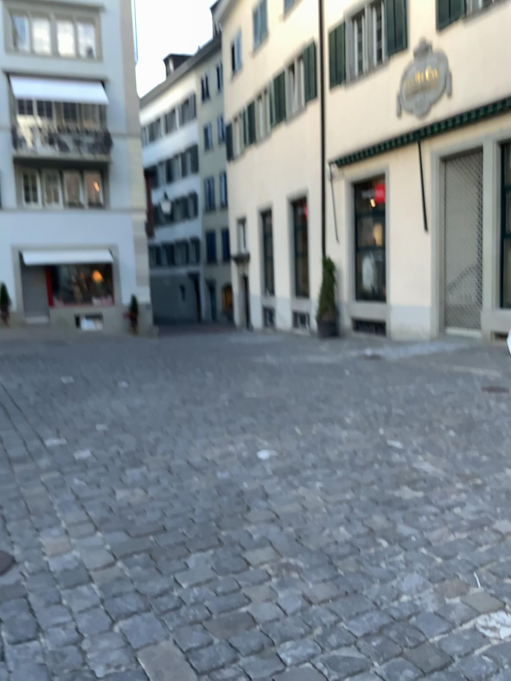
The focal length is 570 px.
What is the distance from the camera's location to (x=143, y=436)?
4.47 m

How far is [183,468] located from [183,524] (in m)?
0.85

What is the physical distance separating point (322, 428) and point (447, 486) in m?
1.40

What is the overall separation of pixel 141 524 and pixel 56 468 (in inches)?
44.7

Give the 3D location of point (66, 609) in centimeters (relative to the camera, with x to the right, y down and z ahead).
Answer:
(-72, 106, 221)

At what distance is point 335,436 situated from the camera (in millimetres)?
4453

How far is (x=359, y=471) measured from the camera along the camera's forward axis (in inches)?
146

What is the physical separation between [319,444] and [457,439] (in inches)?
41.2

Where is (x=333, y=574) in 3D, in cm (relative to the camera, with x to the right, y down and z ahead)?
(33, 102, 243)

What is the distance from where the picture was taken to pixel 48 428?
15.5ft

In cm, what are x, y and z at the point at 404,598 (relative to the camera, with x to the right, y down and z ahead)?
(59, 104, 224)

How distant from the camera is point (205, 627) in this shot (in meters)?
2.07

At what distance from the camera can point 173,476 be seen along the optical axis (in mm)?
3623

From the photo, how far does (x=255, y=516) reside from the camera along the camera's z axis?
302 cm

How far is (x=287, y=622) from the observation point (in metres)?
2.10

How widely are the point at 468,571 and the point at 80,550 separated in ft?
5.69

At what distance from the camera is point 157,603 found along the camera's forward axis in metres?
2.23
